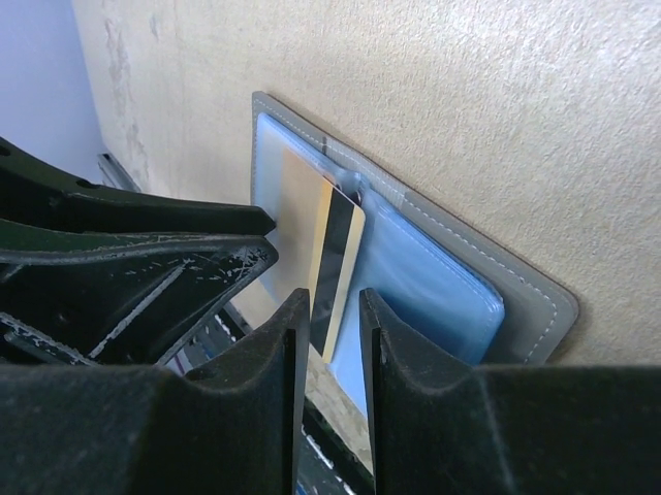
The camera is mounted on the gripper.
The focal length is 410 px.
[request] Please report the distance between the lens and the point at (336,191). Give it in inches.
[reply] Roughly 5.6 in.
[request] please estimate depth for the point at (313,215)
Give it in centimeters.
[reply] Roughly 16.0 cm.
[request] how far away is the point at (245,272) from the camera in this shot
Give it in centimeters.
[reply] Roughly 16.8 cm.
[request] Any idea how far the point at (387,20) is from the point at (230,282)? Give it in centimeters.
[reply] Roughly 11.1 cm.
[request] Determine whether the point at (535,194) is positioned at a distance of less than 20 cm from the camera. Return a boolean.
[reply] True
